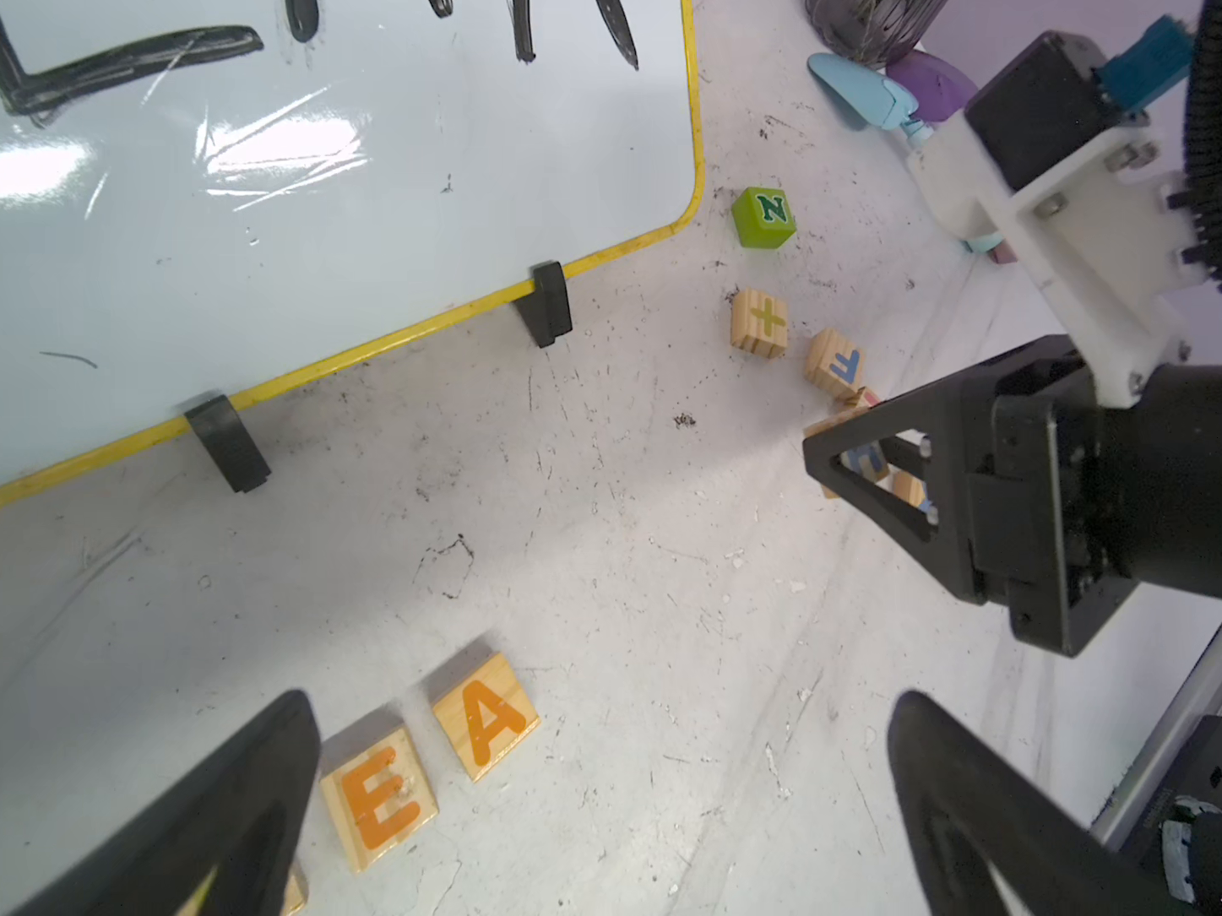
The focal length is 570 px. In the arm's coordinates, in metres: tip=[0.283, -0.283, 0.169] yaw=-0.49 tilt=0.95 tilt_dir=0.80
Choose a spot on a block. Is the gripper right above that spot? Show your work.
Block: at (486, 713)
Going straight down, the gripper lands at: (479, 702)
Offset right in the image ≈ 0.003 m
Offset up in the image ≈ -0.004 m
Image right, in the arm's axes = (cos(yaw), sin(yaw)) = (cos(-0.49), sin(-0.49)) = (0.882, -0.471)
Image up, in the arm's axes = (-sin(yaw), cos(yaw)) = (0.471, 0.882)
Move = offset right × image right + offset up × image up = 0.003 × (0.882, -0.471) + (-0.004) × (0.471, 0.882) = (0.001, -0.005) m
Target = tip + move = (0.283, -0.283) + (0.001, -0.005) = (0.284, -0.288) m
Distance to move = √(0.001² + (-0.005)²) = 0.005 m
Lined up (within 0.02 m)? 0.005 < 0.02, so yes
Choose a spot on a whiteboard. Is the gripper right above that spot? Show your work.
Whiteboard: at (86, 270)
Going straight down, the gripper lands at: (479, 702)
Offset right in the image ≈ -0.136 m
Offset up in the image ≈ 0.112 m
Image right, in the arm's axes = (cos(yaw), sin(yaw)) = (cos(-0.49), sin(-0.49)) = (0.882, -0.471)
Image up, in the arm's axes = (-sin(yaw), cos(yaw)) = (0.471, 0.882)
Move = offset right × image right + offset up × image up = -0.136 × (0.882, -0.471) + 0.112 × (0.471, 0.882) = (-0.067, 0.163) m
Target = tip + move = (0.283, -0.283) + (-0.067, 0.163) = (0.216, -0.120) m
Distance to move = √((-0.067)² + 0.163²) = 0.176 m
Lined up (within 0.02 m)? 0.176 ≥ 0.02, so no
